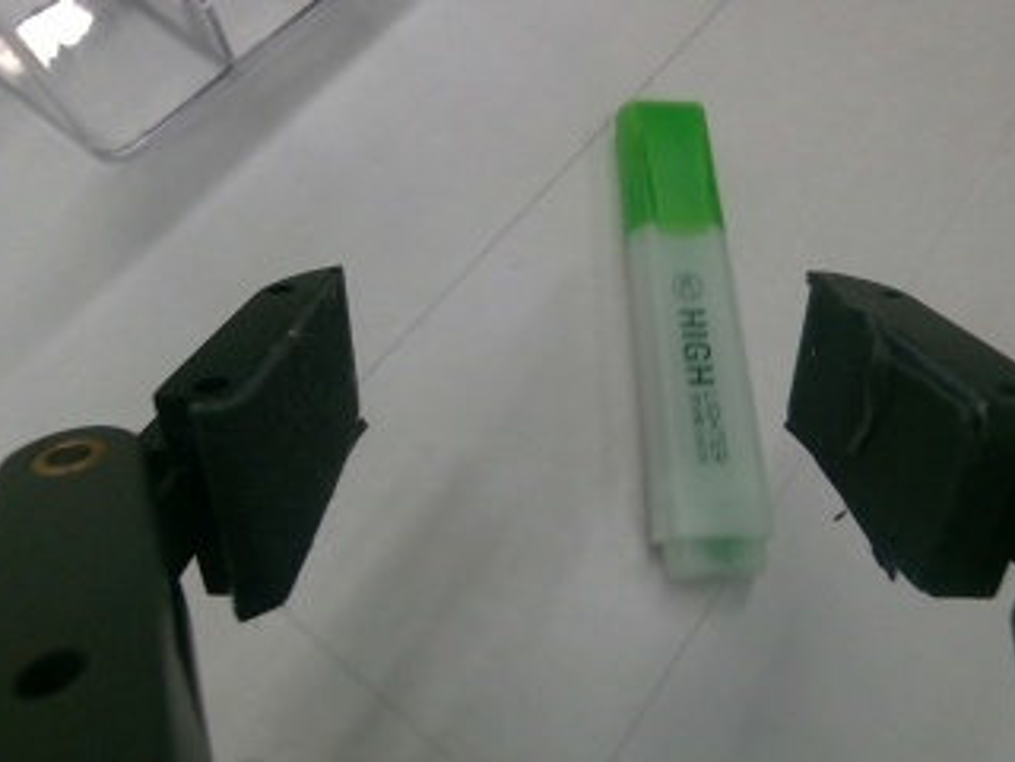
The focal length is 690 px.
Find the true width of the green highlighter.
About 2.3 cm
